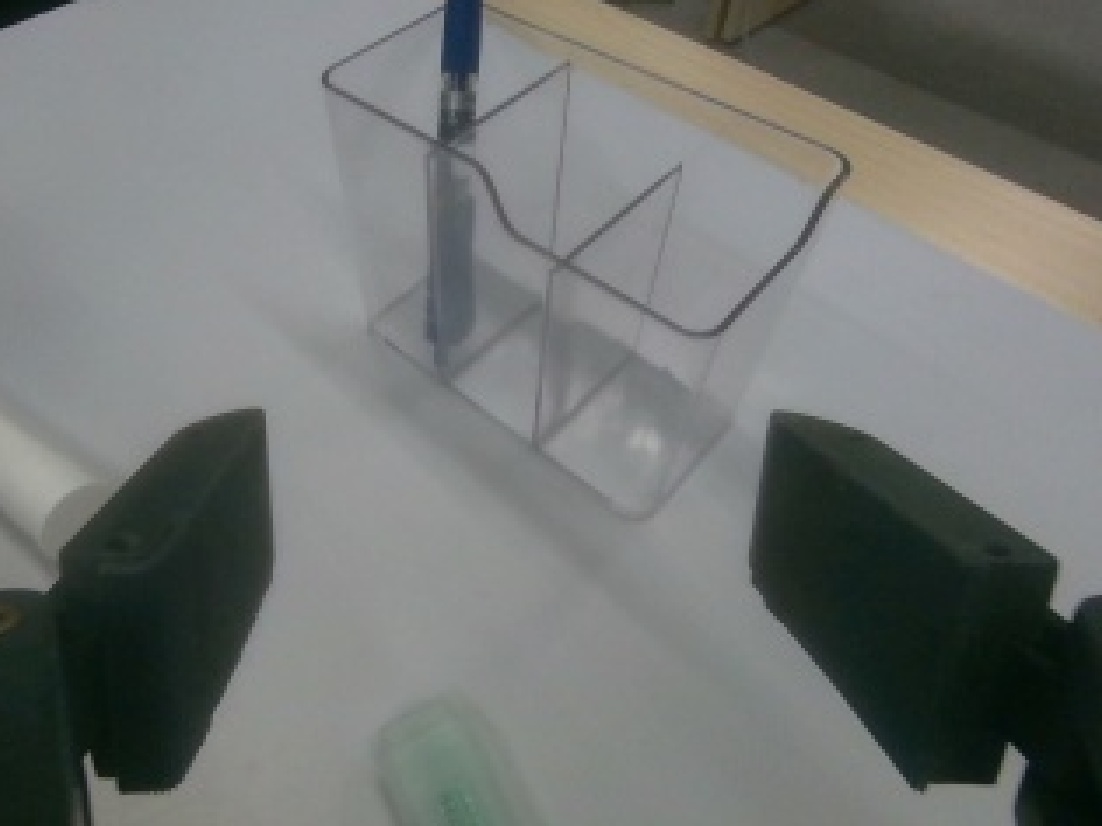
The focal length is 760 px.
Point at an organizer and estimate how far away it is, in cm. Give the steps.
Location: (638, 239)
Edges: (458, 393), (615, 61)
Size in pixels = √((615 - 458)² + (393 - 61)²) = 367 px
Real size ≈ 11.3 cm
Depth = focal length × real size / size in pixels = 760 × 11.3 / 367 = 23.4 cm
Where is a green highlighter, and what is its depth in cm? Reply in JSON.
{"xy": [453, 785], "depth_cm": 17.9}
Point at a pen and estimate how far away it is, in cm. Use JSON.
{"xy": [453, 204], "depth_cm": 19.9}
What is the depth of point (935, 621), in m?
0.068
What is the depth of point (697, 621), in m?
0.217
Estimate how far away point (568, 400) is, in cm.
22.0
